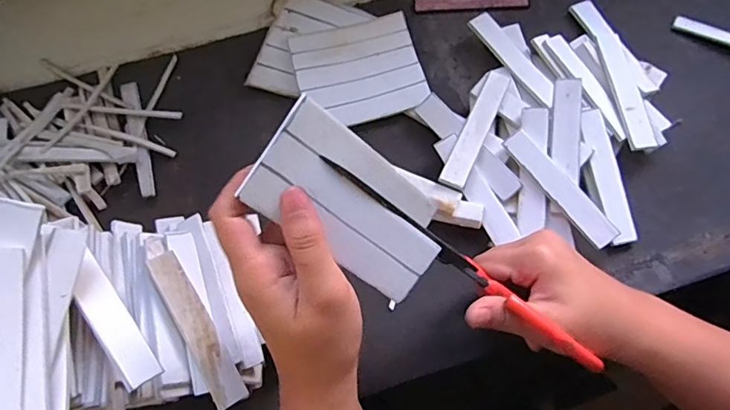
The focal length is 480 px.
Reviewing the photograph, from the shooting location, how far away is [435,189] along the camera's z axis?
14.82 inches

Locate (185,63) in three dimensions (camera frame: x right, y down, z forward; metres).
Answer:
(-0.165, -0.130, 0.444)

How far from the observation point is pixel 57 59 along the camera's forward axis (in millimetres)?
445

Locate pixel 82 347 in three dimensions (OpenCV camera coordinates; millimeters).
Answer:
(-166, 84, 284)

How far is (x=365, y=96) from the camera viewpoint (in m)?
0.42

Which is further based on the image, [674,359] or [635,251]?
[635,251]

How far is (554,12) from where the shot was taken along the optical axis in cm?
45.2

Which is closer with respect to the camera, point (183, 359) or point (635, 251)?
point (183, 359)

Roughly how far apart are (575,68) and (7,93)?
0.50 metres

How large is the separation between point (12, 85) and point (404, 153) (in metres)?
0.36

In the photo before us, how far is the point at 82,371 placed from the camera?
279 millimetres

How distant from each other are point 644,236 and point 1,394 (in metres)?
0.42

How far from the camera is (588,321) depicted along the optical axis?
0.923ft

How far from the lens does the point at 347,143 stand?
0.25m

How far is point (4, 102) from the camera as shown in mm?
425

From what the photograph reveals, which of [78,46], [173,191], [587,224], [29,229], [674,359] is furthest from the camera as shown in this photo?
[78,46]

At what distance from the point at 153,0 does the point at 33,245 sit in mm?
306

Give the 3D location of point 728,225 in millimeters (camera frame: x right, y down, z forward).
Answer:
(282, 16, 374)

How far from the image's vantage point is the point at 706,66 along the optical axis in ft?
1.38

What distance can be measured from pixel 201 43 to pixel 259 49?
58 millimetres

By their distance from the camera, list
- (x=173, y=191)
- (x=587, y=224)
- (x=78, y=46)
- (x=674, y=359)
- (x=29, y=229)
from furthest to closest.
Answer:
1. (x=78, y=46)
2. (x=173, y=191)
3. (x=587, y=224)
4. (x=674, y=359)
5. (x=29, y=229)

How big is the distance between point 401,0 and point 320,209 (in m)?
0.29

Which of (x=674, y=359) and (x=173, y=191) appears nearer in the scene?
(x=674, y=359)
